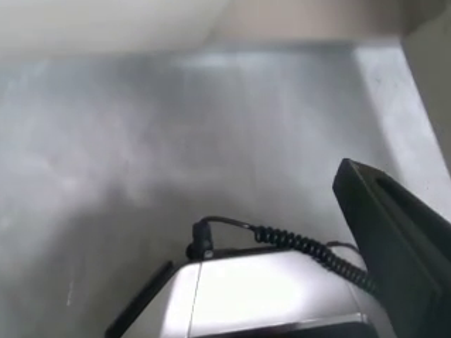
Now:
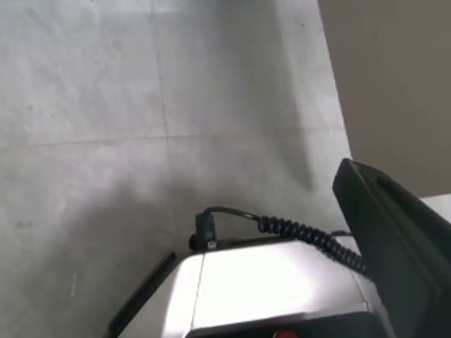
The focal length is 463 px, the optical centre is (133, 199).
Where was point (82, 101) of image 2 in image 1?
[176, 157]
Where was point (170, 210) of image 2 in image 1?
hidden
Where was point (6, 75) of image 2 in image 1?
[103, 133]
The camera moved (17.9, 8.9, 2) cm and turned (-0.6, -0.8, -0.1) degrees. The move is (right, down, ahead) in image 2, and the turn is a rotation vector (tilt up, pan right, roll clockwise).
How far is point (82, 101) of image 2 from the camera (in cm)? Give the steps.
In image 1: (176, 157)
Lens distortion: small
Corrected for the turn = (176, 157) rotated by (0.6, 0.8, 0.1) degrees = (183, 152)
Disparity in x = 183 − 82 = 101 px
Pixels from centre = 183 − 133 = 50 px
Depth = (focal length × move right − pixels from centre × move ahead) ÷ disparity = (463 × 17.9 − 50 × 2) ÷ 101 = (8287.7 − 100) ÷ 101 = 8187.7 ÷ 101 = 81.1 cm
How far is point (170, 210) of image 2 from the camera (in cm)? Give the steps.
In image 1: hidden, so can't triangulate
Estimated depth ≈ 81.2 cm
